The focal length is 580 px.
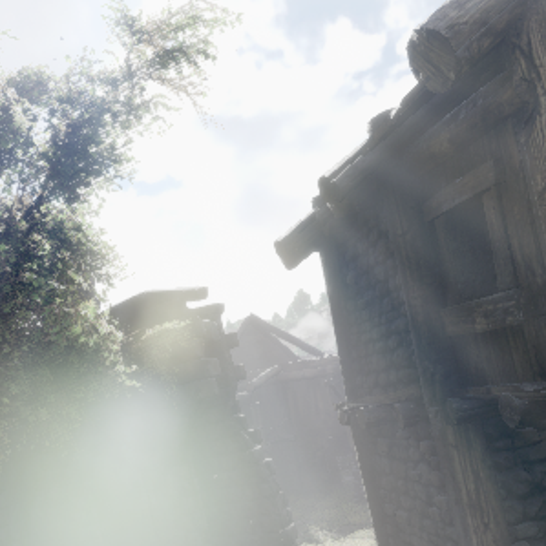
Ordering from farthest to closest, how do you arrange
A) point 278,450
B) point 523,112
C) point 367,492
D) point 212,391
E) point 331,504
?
1. point 278,450
2. point 331,504
3. point 212,391
4. point 367,492
5. point 523,112

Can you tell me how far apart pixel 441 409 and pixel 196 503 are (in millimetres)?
6128

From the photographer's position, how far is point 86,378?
9.24 m

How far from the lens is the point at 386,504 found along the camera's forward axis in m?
8.97

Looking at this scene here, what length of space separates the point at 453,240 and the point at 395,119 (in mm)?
1543

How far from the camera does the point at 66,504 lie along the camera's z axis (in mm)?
12294

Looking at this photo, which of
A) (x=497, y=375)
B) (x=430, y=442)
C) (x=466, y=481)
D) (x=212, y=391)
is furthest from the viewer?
(x=212, y=391)

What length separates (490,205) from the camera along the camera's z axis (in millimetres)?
6236

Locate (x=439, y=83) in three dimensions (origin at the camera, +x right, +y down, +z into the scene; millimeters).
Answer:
(1311, -1524, 5664)

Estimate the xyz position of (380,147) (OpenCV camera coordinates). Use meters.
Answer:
(1.09, -1.30, 7.12)

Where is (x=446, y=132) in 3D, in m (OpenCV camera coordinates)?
(1.63, -1.32, 6.63)

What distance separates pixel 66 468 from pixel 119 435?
1819mm

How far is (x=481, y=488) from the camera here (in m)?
6.85

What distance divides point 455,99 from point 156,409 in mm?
7549

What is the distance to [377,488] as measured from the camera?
366 inches

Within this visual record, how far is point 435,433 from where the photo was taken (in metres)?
7.18

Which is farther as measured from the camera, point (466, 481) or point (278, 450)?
point (278, 450)

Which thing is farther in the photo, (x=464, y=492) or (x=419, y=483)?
(x=419, y=483)

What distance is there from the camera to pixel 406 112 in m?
6.43

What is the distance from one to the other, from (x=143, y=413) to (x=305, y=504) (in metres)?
13.1

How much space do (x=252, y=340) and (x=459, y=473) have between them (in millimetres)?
26719

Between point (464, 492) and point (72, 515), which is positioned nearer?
point (464, 492)

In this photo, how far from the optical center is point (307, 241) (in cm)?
981
